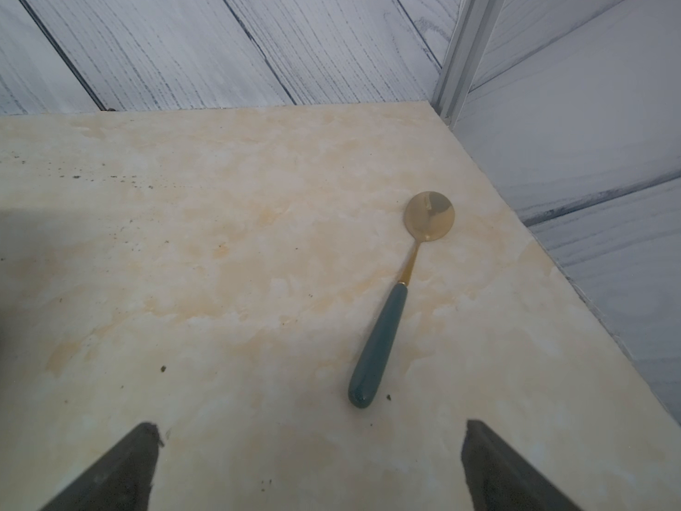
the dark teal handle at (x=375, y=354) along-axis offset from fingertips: 77 millimeters
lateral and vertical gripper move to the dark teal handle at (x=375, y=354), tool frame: right by 36 millimeters / down by 46 millimeters
